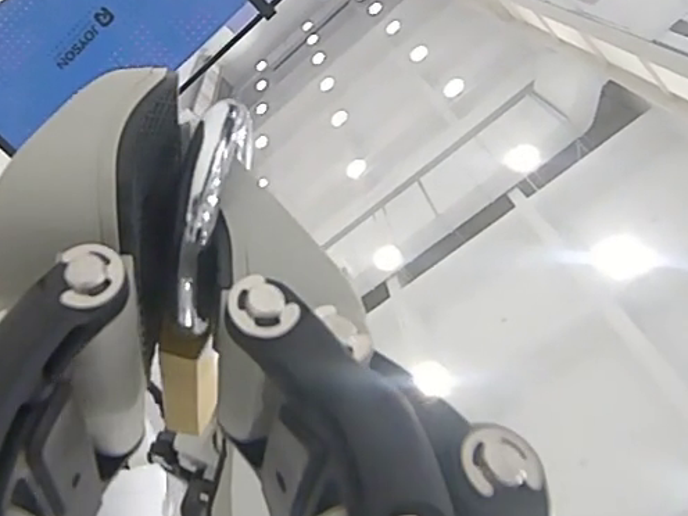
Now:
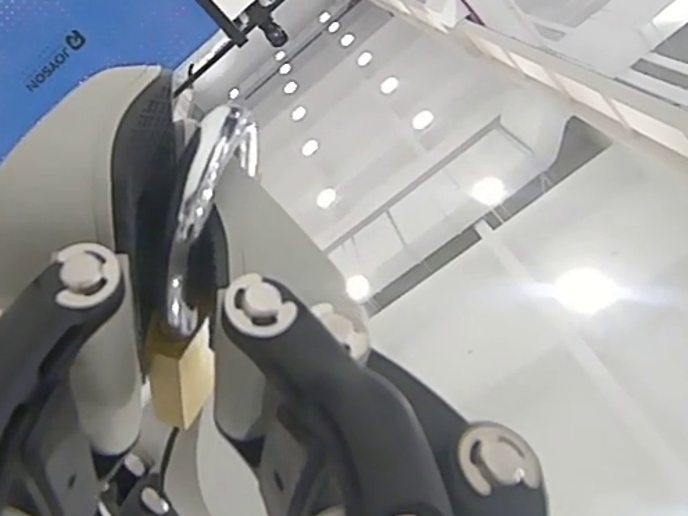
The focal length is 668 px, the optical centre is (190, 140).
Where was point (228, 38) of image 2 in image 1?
[256, 10]
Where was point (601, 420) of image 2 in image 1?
[638, 387]
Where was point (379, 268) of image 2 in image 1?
[410, 238]
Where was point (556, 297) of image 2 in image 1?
[592, 264]
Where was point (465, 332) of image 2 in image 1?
[499, 300]
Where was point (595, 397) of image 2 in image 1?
[632, 364]
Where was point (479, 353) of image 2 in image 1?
[513, 321]
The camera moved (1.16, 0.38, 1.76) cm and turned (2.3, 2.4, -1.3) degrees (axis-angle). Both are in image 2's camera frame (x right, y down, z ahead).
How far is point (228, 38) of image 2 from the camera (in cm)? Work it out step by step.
Same point in image 1: (256, 10)
Lens distortion: small
Corrected for the turn = (256, 10) rotated by (-2.3, -2.4, 1.3) degrees = (230, 39)
Parallax in x = 230 - 228 = 2 px, too small to triangulate
Depth ~ 325.3 cm
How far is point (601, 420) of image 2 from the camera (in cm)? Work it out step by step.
Same point in image 1: (638, 387)
Lens distortion: too large to triangulate
Depth ~ 733.5 cm
